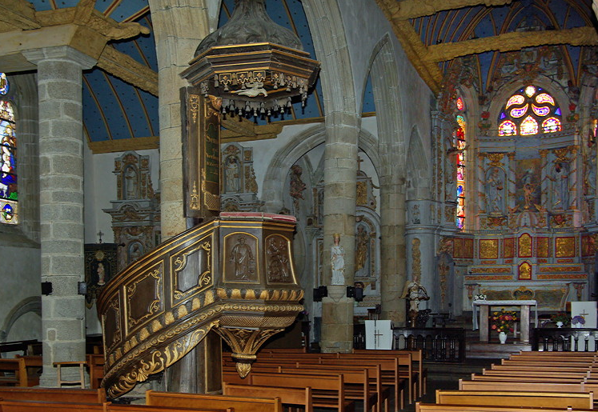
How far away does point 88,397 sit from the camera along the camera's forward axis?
18.2ft

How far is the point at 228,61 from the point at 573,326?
10.6m

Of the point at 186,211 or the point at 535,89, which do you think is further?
the point at 535,89

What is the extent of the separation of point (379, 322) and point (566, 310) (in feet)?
29.1

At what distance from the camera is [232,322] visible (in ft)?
20.7

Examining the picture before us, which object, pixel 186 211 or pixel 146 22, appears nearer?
pixel 186 211

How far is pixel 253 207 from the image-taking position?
18.9 meters

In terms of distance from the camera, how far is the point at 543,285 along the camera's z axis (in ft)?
71.4

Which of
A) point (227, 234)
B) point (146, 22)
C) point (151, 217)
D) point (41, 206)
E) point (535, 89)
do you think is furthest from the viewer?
point (535, 89)

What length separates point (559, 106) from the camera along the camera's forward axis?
2269 centimetres

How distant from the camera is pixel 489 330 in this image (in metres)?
16.0

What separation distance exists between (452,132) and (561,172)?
3.68 m

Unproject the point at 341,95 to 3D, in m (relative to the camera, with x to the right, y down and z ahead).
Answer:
(0.77, -2.00, 13.06)

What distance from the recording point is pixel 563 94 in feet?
74.0

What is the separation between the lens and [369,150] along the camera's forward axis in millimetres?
18594

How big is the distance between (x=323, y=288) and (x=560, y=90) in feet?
45.0

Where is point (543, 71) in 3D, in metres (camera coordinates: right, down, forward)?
(7.75, -4.27, 22.89)

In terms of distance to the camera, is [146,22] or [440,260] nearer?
[146,22]

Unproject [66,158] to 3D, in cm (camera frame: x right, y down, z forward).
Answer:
(-332, -68, 1028)

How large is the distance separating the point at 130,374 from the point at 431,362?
8243 mm

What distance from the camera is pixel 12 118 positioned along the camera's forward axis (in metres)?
16.4

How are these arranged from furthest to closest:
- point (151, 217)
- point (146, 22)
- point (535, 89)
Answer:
point (535, 89) > point (151, 217) > point (146, 22)

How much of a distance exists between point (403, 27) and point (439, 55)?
7.87 ft
